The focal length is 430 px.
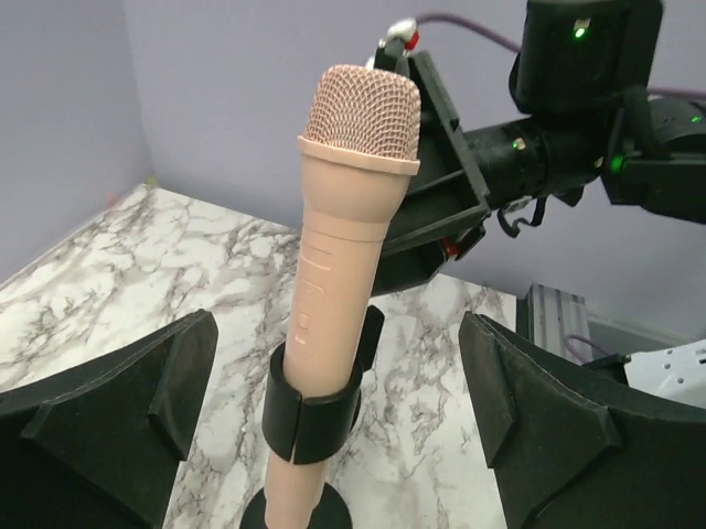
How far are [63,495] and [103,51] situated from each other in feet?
2.476

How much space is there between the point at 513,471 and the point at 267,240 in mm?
671

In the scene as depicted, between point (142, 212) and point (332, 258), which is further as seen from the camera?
point (142, 212)

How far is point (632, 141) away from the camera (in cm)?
26.1

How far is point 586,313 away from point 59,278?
0.821 m

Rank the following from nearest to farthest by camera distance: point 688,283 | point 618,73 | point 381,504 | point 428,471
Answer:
point 618,73
point 381,504
point 428,471
point 688,283

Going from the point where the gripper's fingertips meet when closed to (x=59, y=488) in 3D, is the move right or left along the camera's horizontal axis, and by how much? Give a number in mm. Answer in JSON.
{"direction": "left", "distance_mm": 44}

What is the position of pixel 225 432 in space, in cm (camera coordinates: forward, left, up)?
(48.3, 14.7, -18.3)

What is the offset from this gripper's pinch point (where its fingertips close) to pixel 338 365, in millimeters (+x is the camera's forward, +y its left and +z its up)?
(35, 1, -22)

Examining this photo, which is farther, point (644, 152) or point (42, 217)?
point (42, 217)

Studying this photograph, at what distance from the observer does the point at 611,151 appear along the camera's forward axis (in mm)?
270

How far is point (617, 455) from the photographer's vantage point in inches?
2.54

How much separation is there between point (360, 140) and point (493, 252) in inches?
24.76

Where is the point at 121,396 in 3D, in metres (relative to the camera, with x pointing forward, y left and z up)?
(0.092, 0.051, -0.027)

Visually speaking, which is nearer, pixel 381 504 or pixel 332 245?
pixel 332 245

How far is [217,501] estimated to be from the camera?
43.0 cm

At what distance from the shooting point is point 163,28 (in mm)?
660

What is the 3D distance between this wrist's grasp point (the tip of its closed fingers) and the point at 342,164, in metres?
0.056

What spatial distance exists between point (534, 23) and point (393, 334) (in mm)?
451

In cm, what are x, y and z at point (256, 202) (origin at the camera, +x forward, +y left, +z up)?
(81.5, 18.9, 12.8)

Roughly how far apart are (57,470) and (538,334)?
0.689 m

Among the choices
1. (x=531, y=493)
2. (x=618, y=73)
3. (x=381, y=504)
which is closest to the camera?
(x=531, y=493)

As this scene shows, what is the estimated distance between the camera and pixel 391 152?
0.510 ft

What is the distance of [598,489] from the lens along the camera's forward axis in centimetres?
7.0

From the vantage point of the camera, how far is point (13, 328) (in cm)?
54.0

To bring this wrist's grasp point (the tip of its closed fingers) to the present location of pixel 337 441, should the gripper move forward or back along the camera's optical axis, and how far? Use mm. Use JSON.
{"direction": "forward", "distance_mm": 50}

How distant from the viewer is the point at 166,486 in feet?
0.375
